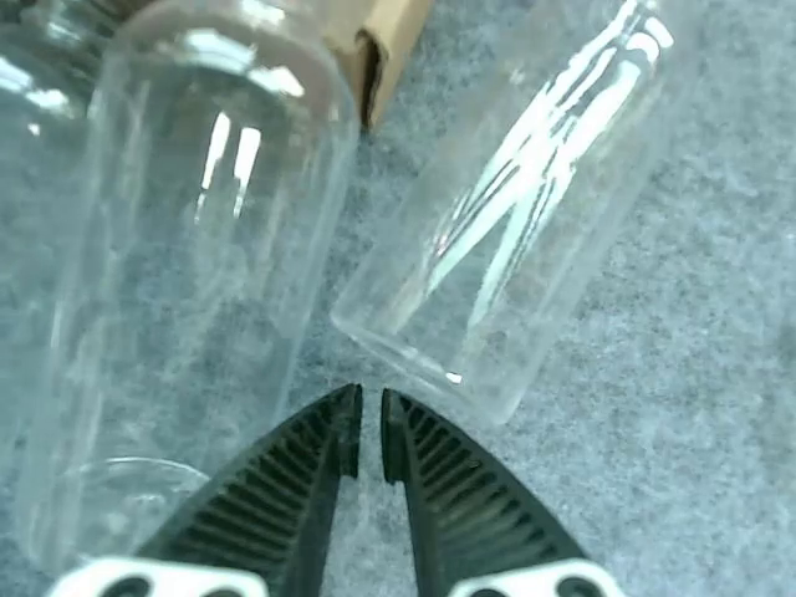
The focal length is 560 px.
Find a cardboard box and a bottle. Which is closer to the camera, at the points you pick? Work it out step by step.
Cardboard box: pixel (371, 55), depth ≈ 10.9 cm
Bottle: pixel (225, 123), depth ≈ 13.4 cm
Depths: 10.9 < 13.4
Closer to the camera: cardboard box
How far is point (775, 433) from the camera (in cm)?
14.2
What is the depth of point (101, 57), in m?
0.134
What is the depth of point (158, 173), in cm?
13.2
